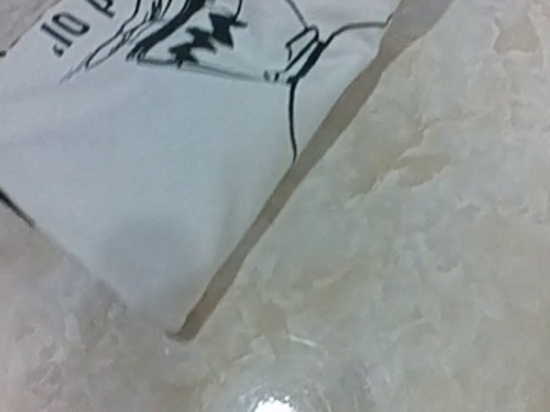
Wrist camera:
From this vantage point, how far off is the point at (439,69)? Give it in inches. Number only. 10.2
Between the point at (459,120) and the point at (184,386), which is nearer the lens? point at (184,386)
What's the depth of the point at (104,140) in this frame? Give it in inches. Number only. 9.6
Which is nearer to the camera, would you say: the point at (546,409) or the point at (538,155)? point at (546,409)
What's the z-distance of the point at (260,0) from the camera? Give it in inches. Number only. 9.8
